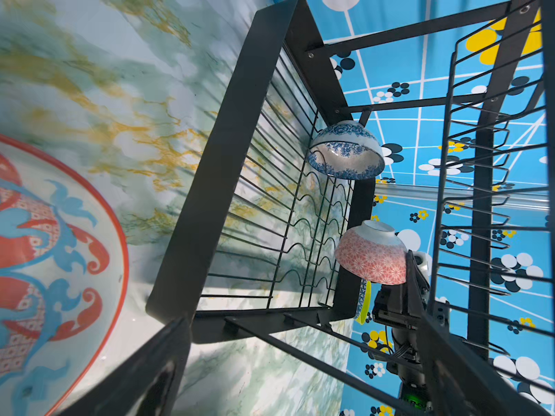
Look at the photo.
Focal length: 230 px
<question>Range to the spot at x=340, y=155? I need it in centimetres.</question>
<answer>37.3</answer>
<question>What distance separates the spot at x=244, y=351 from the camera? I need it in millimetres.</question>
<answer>312</answer>
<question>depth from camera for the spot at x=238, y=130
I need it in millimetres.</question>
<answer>190</answer>
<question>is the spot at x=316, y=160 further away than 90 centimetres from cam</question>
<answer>Nope.</answer>
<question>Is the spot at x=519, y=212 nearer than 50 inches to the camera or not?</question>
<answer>Yep.</answer>
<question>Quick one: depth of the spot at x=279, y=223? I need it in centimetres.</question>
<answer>34.4</answer>
